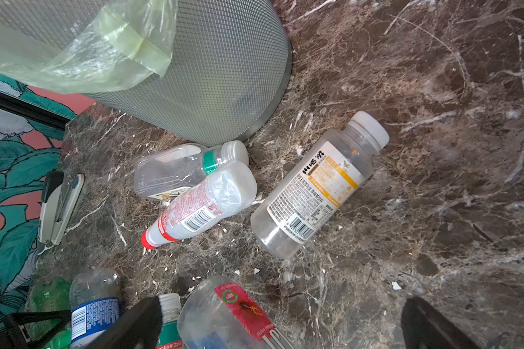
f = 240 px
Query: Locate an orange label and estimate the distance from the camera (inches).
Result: x=314, y=192, 8.5 inches
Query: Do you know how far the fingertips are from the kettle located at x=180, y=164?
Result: Not found
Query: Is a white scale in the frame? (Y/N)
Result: N
